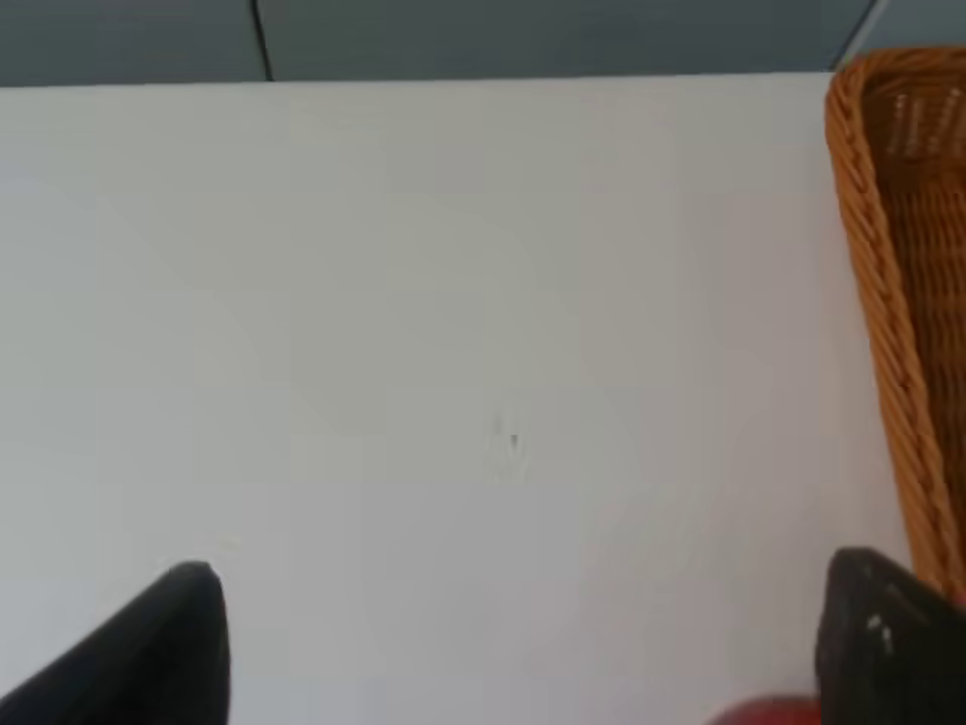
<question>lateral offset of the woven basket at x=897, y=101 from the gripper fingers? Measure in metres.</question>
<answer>0.170 metres right.</answer>
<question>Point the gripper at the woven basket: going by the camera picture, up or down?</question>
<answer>Up.</answer>
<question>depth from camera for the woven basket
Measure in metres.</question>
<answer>0.390 metres.</answer>
